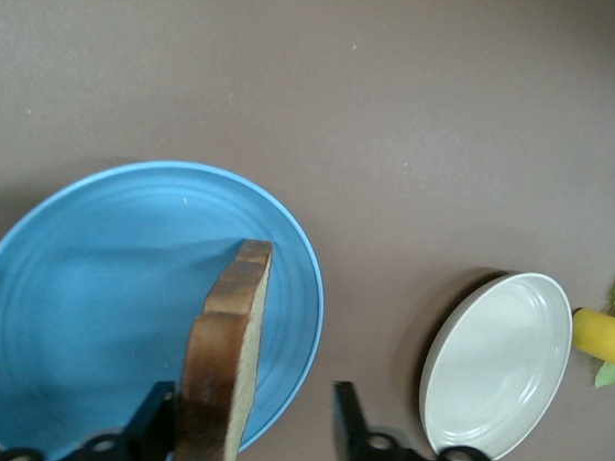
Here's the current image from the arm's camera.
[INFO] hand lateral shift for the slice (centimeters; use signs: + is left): 1.1
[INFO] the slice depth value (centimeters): 14.4
